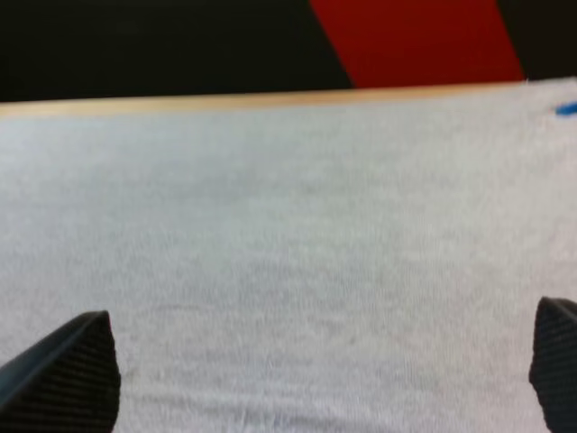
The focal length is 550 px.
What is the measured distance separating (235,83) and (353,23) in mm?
244

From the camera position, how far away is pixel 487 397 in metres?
0.372

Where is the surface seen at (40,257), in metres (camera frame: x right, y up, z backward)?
(-0.263, -0.034, -0.571)

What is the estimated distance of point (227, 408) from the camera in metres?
0.398

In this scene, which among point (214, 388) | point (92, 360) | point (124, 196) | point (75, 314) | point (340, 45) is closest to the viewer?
point (92, 360)

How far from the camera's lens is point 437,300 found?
44.2 cm

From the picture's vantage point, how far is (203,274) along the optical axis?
0.511 metres

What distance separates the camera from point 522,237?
481 millimetres

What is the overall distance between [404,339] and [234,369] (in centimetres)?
13.1

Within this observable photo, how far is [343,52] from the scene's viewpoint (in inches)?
36.70

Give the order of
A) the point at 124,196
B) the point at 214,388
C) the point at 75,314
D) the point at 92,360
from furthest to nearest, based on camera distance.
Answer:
the point at 124,196 → the point at 75,314 → the point at 214,388 → the point at 92,360

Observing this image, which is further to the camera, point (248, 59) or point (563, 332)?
point (248, 59)

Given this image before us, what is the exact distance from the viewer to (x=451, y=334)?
1.364 ft

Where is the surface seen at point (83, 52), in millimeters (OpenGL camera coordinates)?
(-396, 323, -1038)

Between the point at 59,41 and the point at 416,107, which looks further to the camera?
the point at 59,41

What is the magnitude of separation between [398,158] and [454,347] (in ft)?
0.832

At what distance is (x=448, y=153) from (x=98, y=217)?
15.24 inches

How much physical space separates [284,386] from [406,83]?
67.9cm

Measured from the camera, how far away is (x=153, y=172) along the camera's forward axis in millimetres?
657

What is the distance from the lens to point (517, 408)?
363 mm

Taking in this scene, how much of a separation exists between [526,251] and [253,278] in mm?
236

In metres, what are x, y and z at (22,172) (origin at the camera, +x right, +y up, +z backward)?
(-0.347, 0.067, -0.706)

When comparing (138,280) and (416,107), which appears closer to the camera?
(138,280)
